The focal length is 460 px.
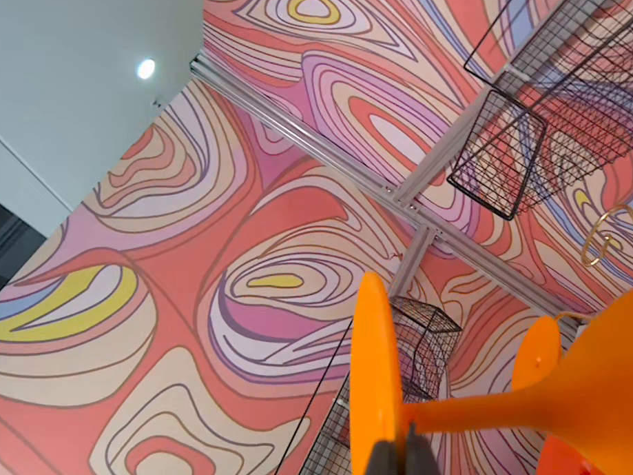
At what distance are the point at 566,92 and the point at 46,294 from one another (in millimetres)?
845

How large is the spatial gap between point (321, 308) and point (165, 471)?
1.098 ft

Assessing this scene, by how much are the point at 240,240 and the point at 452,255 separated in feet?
1.429

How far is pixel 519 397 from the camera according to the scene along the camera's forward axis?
121 mm

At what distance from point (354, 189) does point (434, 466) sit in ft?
2.945

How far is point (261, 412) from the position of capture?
84.2cm

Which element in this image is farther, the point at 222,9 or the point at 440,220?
the point at 440,220

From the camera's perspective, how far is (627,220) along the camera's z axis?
2.146 ft

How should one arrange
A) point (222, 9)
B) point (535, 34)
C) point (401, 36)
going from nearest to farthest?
point (535, 34) < point (401, 36) < point (222, 9)

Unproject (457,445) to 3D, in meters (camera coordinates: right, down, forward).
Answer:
(0.272, 0.366, 0.874)

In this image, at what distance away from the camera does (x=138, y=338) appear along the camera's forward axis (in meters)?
0.848

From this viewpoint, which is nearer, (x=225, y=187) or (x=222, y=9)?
(x=222, y=9)

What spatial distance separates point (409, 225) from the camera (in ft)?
3.175

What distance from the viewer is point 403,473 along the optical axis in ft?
0.299

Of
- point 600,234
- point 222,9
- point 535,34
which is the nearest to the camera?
point 535,34

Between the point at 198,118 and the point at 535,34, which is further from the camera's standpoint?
the point at 198,118

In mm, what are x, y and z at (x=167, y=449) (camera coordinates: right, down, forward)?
(-225, 309, 814)

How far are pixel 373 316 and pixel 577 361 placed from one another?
0.196 feet

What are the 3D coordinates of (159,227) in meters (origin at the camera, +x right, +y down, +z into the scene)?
(-0.272, -0.021, 0.896)

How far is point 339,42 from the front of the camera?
2.381 feet

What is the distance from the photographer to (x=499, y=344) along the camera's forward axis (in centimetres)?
93.7

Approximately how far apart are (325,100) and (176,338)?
0.466m

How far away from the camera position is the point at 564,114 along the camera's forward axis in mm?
575
